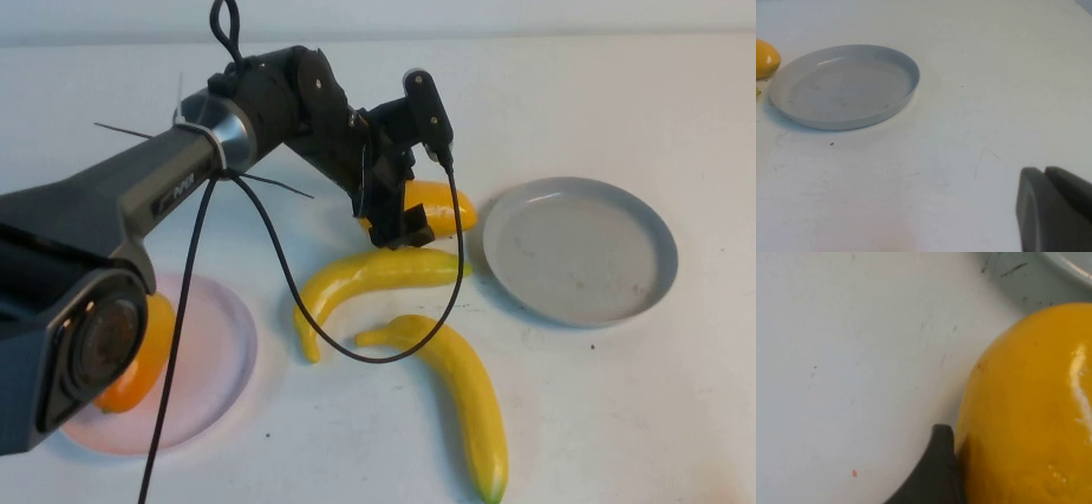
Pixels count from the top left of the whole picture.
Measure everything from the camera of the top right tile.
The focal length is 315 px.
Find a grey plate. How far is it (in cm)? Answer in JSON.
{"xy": [908, 86], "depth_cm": 42.9}
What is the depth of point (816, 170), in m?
0.314
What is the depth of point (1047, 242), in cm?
6.9
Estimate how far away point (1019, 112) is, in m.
0.387
